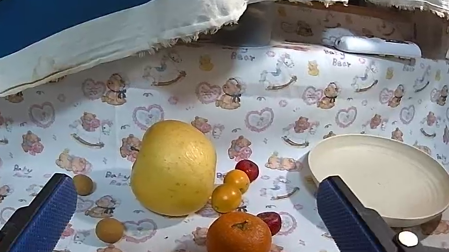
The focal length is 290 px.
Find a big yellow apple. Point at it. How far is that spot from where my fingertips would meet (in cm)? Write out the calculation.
Where the fingertips would meet: pixel (193, 167), depth ≈ 13.1 cm
Big yellow apple: pixel (173, 167), depth ≈ 22.4 cm
Forward = object depth − fingertip depth = 22.4 − 13.1 = 9.3 cm
Right of the fingertips ≈ -1.6 cm
Down from the fingertips ≈ 2.5 cm
Straight-line distance = √(forward² + right² + down²) = √(9.3² + (-1.6)² + 2.5²) = 9.8 cm
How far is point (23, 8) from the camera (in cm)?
24.8
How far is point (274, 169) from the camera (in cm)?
33.7
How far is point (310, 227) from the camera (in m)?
0.234
